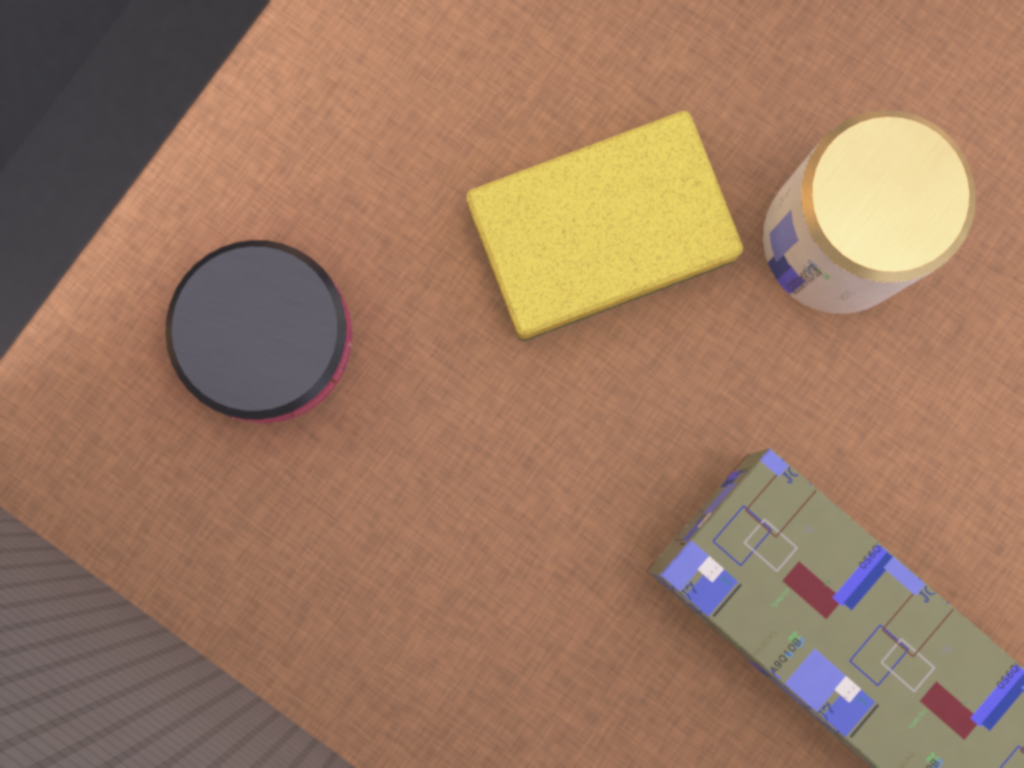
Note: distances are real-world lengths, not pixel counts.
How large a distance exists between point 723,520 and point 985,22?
0.963 ft

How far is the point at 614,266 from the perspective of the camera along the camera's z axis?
0.75 metres

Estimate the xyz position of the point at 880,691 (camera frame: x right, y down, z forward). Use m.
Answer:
(0.160, 0.134, 0.689)

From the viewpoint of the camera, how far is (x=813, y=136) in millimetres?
782

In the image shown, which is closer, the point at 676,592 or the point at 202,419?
the point at 676,592

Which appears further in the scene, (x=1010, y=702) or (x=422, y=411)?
(x=422, y=411)

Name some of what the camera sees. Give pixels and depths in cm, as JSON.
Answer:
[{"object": "can", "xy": [258, 331], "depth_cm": 73.8}]

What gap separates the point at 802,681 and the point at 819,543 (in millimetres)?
60

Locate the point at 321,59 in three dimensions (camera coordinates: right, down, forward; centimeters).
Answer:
(-9.4, -16.1, 78.5)

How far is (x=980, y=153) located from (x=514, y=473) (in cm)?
27.9

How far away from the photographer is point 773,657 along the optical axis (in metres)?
0.69

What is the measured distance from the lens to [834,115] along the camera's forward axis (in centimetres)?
78.3

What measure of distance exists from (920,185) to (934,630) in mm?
193

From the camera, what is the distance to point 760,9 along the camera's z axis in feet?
2.58

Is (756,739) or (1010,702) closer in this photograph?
(1010,702)

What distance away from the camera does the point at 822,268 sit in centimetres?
69.0

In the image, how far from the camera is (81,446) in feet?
2.52

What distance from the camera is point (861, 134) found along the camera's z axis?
670 millimetres
